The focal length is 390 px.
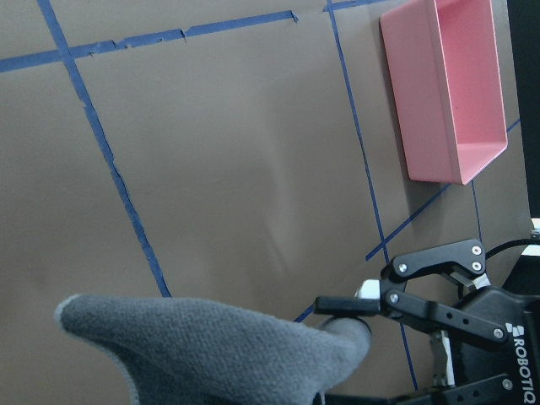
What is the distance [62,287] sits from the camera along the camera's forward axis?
1.153 feet

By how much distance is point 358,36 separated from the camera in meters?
0.630

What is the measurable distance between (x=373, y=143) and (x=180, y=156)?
1.203 feet

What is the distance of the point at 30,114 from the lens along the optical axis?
33.1 cm

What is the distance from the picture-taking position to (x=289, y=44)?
0.530 metres

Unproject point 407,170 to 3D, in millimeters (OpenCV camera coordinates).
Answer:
(260, -66, 743)

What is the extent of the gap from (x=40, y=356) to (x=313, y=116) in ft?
1.417

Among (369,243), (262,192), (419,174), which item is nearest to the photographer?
(262,192)

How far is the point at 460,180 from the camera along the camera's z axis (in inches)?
26.44

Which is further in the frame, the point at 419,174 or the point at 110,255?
the point at 419,174

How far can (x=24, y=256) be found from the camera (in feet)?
1.084

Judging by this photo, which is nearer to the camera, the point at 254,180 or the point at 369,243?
the point at 254,180

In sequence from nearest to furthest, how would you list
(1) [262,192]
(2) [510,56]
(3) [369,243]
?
(1) [262,192], (3) [369,243], (2) [510,56]

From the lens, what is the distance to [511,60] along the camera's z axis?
1118 millimetres

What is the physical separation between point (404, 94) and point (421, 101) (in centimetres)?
3.3

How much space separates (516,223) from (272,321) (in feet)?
4.168

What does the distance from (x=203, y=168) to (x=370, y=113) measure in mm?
342

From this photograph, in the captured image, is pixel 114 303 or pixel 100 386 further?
pixel 100 386

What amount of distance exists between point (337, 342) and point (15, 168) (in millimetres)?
301

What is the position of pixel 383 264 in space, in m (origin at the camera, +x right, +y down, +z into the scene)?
(0.201, 0.106, 0.697)

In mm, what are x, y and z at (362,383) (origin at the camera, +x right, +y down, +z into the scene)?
(155, 302, 663)

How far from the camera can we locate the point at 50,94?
34.0cm

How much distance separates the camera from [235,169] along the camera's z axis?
0.476m
